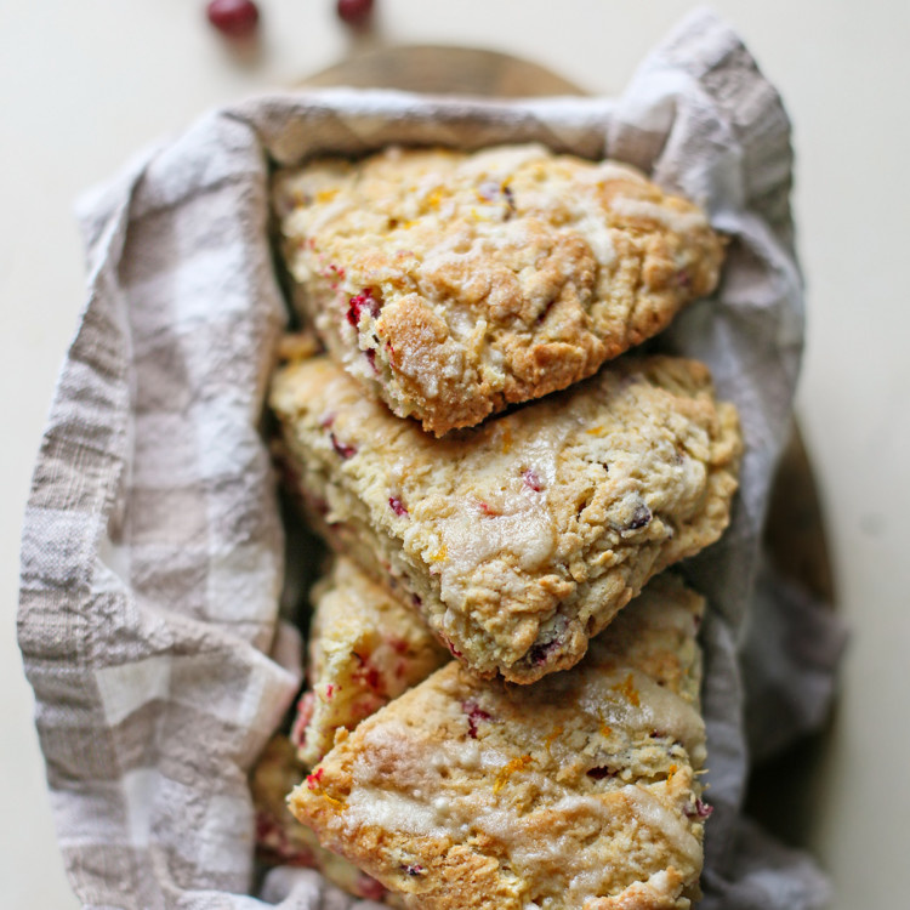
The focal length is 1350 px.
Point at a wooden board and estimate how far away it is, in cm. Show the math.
Location: (794, 471)
Edge pixels: (436, 46), (806, 841)
Size in pixels = √((806 − 436)² + (841 − 46)²) = 877 px
Physical size ≈ 24.8 cm
Depth = focal length × physical size / size in pixels = 1350 × 24.8 / 877 = 38.2 cm
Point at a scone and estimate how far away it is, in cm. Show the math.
Location: (518, 501)
Edge pixels: (311, 501), (729, 501)
Size in pixels = 729 − 311 = 418 px
Physical size ≈ 8.8 cm
Depth = focal length × physical size / size in pixels = 1350 × 8.8 / 418 = 28.4 cm
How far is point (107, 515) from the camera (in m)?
0.303
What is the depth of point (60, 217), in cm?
38.1
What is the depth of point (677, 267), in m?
0.303
